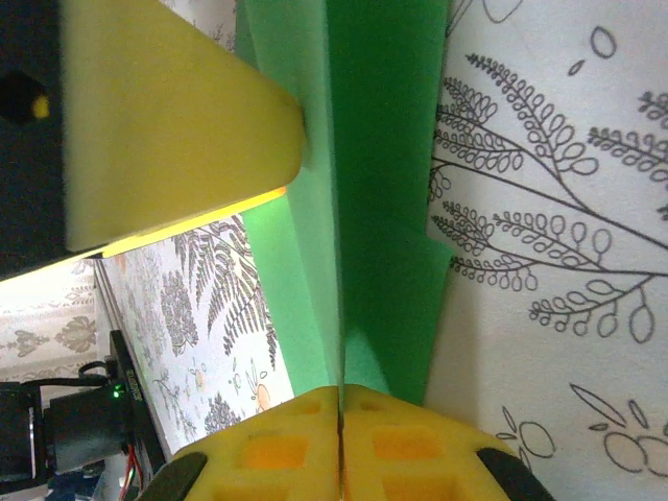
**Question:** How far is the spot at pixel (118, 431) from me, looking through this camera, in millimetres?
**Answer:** The spot at pixel (118, 431) sits about 353 mm away.

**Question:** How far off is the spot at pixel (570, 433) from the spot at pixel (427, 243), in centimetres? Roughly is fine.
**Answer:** Roughly 4 cm.

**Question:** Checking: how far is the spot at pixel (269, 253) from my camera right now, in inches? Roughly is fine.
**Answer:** 5 in from the camera.

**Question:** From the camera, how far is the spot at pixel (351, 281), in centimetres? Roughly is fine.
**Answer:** Depth: 9 cm.

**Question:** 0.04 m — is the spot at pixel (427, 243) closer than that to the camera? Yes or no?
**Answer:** no

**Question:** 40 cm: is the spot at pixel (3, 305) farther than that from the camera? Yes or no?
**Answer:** yes

